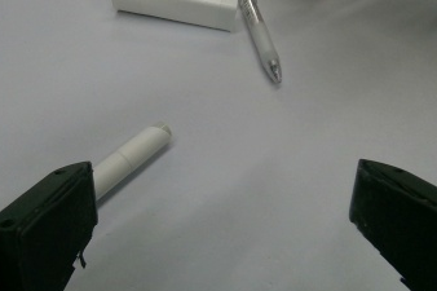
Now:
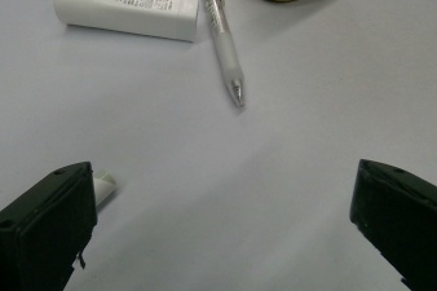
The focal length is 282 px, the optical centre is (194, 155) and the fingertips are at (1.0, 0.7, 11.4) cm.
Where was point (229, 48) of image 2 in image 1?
[263, 33]
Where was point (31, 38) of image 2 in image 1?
[85, 19]
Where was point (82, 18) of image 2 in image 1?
[133, 4]
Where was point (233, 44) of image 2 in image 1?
[267, 30]
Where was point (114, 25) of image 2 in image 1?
[161, 12]
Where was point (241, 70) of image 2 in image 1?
[276, 53]
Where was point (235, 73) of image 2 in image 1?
[272, 55]
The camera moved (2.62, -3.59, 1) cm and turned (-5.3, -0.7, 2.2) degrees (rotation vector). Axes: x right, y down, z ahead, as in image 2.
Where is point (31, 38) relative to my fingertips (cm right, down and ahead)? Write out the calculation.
Match in image 1: (85, 19)
Lens distortion: small
Without the rotation = (85, 19) rotated by (5.3, 0.7, -2.2) degrees = (78, -9)
Disparity in x = 78 − 31 = 47 px
Pixels from centre = 78 − 194 = -116 px
Depth = (focal length × move right − pixels from centre × move ahead) / disparity = (282 × 2.62 − (-116) × 1) / 47 = (738.84 − (-116)) / 47 = 854.84 / 47 = 18.2 cm
Right of the camera ≈ -10.6 cm
Down from the camera ≈ -7.7 cm
From the fingertips = (right, down, depth) − fingertips = (-10.6, -7.7, 18.2) − (1.0, 0.7, 11.4) = (-11.6, -8.4, 6.8) cm
Between the fingers? no
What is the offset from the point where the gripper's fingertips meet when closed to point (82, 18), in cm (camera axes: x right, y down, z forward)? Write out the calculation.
Match in image 1: (133, 4)
Lens distortion: small
Without the rotation = (133, 4) rotated by (5.3, 0.7, -2.2) degrees = (127, -28)
Disparity in y = -28 − 18 = -46 px
Pixels from centre = -28 − 155 = -183 px
Depth = (focal length × move down − pixels from centre × move ahead) / disparity = (282 × (-3.59) − (-183) × 1) / (-46) = (-1012.38 − (-183)) / (-46) = -829.38 / (-46) = 18.0 cm
Right of the camera = (x − centre x) × depth / focal length = (82 − 194) × 18.0 / 282 = -7.1 cm
Down from the camera = (y − centre y) × depth / focal length = (18 − 155) × 18.0 / 282 = -8.7 cm
From the fingertips = (right, down, depth) − fingertips = (-7.1, -8.7, 18.0) − (1.0, 0.7, 11.4) = (-8.1, -9.4, 6.6) cm
Between the fingers? no
